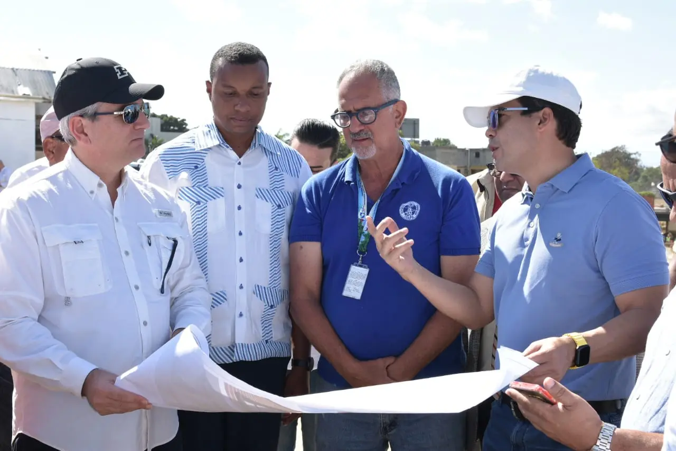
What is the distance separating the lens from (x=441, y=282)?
2994 mm

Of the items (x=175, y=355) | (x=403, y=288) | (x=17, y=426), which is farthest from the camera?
(x=403, y=288)

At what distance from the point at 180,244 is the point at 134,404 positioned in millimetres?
833

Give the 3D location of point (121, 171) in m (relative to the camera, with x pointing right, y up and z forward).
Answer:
(-1.03, 0.26, 2.95)

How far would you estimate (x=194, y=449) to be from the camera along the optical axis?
328 cm

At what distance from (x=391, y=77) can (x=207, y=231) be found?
4.26 feet

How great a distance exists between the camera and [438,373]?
3.29 metres

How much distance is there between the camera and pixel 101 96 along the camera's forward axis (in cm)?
277

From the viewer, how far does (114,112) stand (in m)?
2.82

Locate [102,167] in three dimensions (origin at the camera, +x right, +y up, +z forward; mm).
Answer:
(-1062, 262, 2801)

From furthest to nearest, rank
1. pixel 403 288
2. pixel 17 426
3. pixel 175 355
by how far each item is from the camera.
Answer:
pixel 403 288, pixel 17 426, pixel 175 355

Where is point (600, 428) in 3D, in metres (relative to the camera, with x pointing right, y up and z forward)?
(0.81, -0.63, 1.92)

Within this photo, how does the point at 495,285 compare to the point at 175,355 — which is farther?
the point at 495,285

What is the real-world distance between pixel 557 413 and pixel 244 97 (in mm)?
2362

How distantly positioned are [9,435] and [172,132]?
59810 mm

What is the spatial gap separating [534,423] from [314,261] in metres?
1.60

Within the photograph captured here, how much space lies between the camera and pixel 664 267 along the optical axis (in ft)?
7.92

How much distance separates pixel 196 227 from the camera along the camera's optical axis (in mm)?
3348

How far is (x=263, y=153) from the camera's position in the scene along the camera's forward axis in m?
3.62

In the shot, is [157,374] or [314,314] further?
[314,314]

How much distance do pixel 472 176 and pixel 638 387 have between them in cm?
374

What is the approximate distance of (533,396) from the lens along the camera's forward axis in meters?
2.02

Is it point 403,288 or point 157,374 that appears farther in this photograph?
point 403,288
